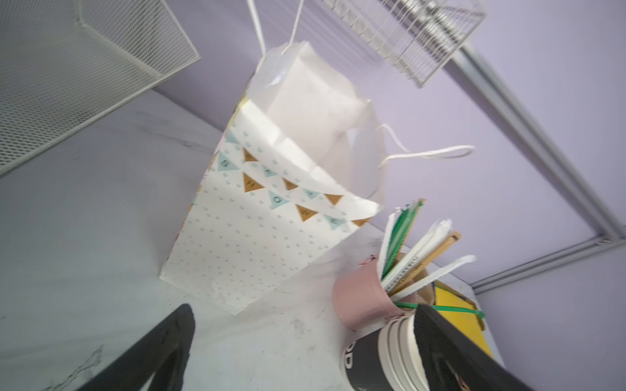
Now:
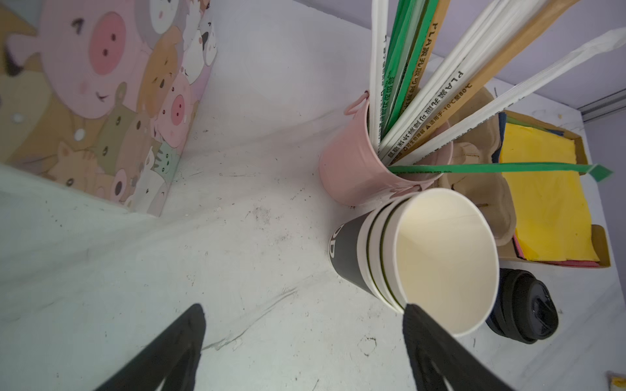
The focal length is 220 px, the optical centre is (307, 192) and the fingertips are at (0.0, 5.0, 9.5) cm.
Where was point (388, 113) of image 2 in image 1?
[382, 269]
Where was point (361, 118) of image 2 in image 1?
[372, 268]
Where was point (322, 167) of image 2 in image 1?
[335, 296]
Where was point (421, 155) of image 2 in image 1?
[401, 296]
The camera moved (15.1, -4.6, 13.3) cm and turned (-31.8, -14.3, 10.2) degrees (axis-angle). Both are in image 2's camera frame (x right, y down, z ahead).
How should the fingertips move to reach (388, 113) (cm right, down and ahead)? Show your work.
Match in image 1: (382, 269)
Lens distortion: small
Without the rotation = (382, 269) rotated by (31.8, 14.3, -10.2) degrees = (452, 123)
Shift in x = 452 - 388 = 64 px
Pixels from centre = 452 - 307 = 145 px
Depth = (focal length × move right - pixels from centre × move ahead) / shift = (220 × 15.1 - 145 × 13.3) / 64 = (3322 - 1928.5) / 64 = 1393.5 / 64 = 21.8 cm
Right of the camera ≈ 8.0 cm
Down from the camera ≈ -7.3 cm
From the fingertips = (right, down, depth) - fingertips = (8.0, -7.3, 21.8) - (0.0, 5.0, 9.5) = (8.0, -12.3, 12.3) cm
Between the fingers? no
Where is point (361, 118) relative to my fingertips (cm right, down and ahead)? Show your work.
Match in image 1: (372, 268)
Lens distortion: small
Without the rotation = (372, 268) rotated by (31.8, 14.3, -10.2) degrees = (440, 124)
Shift in x = 440 - 361 = 79 px
Pixels from centre = 440 - 307 = 133 px
Depth = (focal length × move right - pixels from centre × move ahead) / shift = (220 × 15.1 - 133 × 13.3) / 79 = (3322 - 1768.9) / 79 = 1553.1 / 79 = 19.7 cm
Right of the camera ≈ 4.7 cm
Down from the camera ≈ -6.2 cm
From the fingertips = (right, down, depth) - fingertips = (4.7, -6.2, 19.7) - (0.0, 5.0, 9.5) = (4.7, -11.2, 10.2) cm
Between the fingers? no
